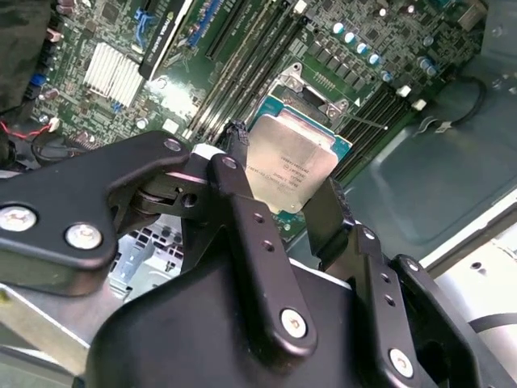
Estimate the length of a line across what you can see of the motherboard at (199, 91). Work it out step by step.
True span ≈ 37.1 cm
Endpoints: (41, 91), (439, 91)
Span in the image = 439 − 41 = 398 px
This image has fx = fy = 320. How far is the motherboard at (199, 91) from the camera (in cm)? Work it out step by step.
Distance from the camera = focal length × true span / span in the image = 320 × 37.1 / 398 = 29.8 cm
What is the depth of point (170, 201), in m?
0.108
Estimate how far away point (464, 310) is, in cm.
35.3
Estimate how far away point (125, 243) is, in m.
0.357
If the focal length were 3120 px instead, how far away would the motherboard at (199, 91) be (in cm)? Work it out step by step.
Distance from the camera = focal length × true span / span in the image = 3120 × 37.1 / 398 = 290.8 cm
